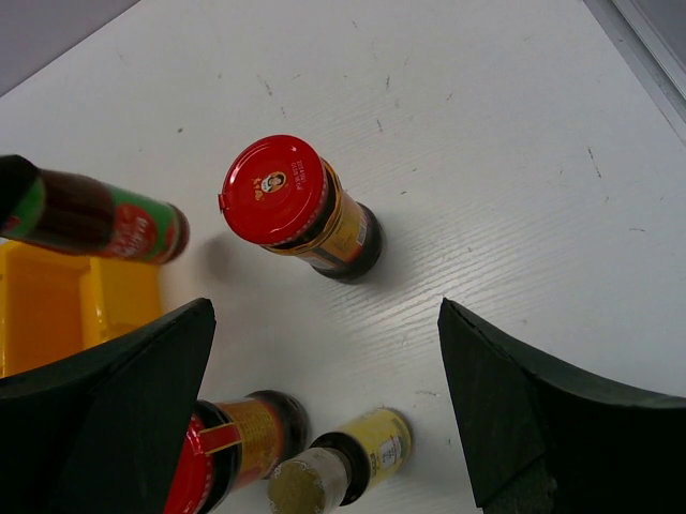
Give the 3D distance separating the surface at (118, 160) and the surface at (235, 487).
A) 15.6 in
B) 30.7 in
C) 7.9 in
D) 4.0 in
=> A
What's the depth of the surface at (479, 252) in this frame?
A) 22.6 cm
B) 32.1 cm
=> B
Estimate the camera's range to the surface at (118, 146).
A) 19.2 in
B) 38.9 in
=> A
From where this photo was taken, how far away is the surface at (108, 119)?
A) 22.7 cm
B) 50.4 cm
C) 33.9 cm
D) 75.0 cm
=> B
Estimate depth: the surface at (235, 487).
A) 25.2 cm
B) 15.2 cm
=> A
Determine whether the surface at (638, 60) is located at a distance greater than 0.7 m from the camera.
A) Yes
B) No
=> B
